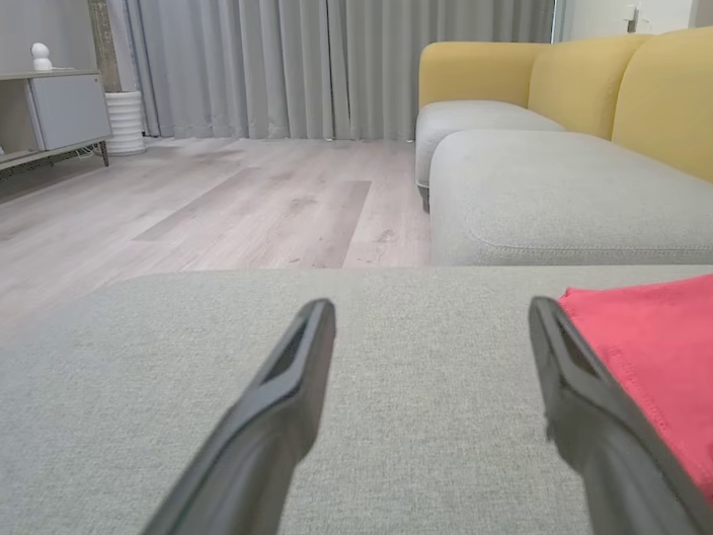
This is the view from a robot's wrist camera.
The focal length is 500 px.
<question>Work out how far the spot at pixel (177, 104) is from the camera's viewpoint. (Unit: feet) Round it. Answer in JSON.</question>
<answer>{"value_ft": 12}</answer>
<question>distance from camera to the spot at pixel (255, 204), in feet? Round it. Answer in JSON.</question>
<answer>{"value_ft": 7}</answer>
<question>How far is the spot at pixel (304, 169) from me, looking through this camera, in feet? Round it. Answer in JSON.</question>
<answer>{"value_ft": 9}</answer>
